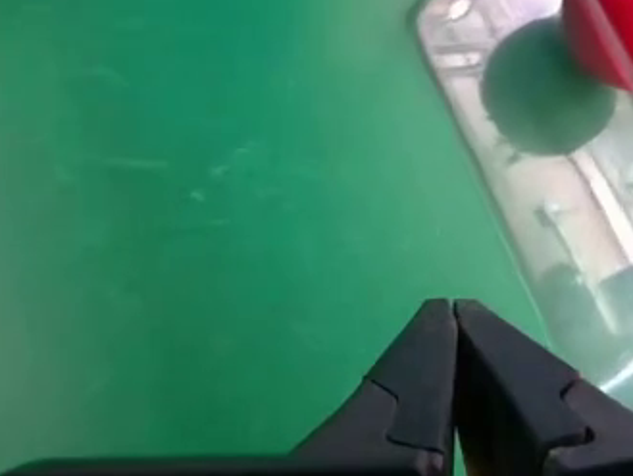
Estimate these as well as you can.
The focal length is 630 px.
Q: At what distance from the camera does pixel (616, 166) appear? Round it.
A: 26 centimetres
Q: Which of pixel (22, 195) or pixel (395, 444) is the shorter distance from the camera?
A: Pixel (395, 444)
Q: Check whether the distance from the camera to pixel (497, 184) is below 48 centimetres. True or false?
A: True
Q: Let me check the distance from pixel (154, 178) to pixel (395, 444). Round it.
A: 15 centimetres
